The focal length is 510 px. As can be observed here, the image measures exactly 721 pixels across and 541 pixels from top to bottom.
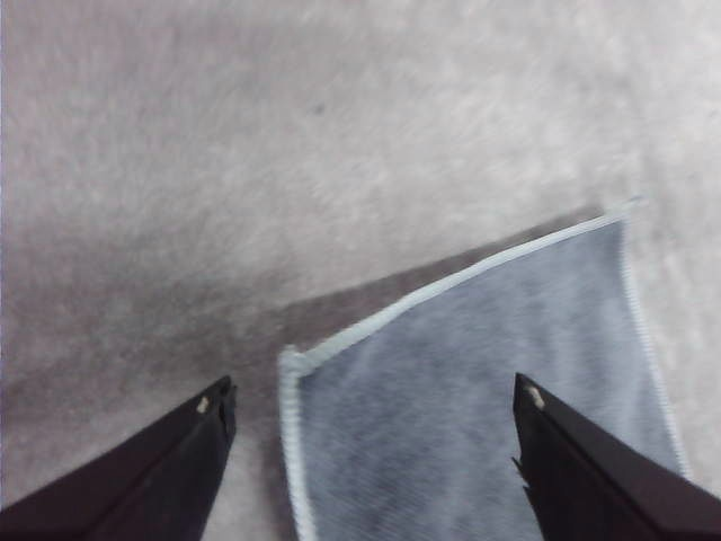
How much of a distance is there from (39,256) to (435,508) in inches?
6.23

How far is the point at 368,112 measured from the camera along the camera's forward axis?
22.3 centimetres

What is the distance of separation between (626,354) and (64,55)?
0.306 metres

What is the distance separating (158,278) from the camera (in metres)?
0.155

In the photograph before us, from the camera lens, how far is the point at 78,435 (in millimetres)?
134

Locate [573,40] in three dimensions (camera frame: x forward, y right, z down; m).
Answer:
(0.354, 0.137, -0.158)

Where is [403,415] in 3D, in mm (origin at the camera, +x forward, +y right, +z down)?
(197, 11, 56)

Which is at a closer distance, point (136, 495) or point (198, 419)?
point (136, 495)

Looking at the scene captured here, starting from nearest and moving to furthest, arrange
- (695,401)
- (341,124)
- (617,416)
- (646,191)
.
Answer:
(341,124) → (617,416) → (695,401) → (646,191)

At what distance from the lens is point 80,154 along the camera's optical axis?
0.151 meters

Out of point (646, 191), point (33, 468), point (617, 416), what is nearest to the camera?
point (33, 468)

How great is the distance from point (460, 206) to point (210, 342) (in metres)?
0.136

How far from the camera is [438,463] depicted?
202 mm

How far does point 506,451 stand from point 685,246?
0.852ft

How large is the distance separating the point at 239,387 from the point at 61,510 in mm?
49

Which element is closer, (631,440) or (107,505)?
(107,505)

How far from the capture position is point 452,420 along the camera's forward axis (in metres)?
0.211

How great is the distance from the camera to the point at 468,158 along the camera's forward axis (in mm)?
257

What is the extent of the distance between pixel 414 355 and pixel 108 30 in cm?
15.6

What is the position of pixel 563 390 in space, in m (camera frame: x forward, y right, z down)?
(0.259, 0.095, 0.061)

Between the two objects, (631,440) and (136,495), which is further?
(631,440)

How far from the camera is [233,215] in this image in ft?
0.573

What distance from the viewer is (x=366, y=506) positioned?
0.588 ft
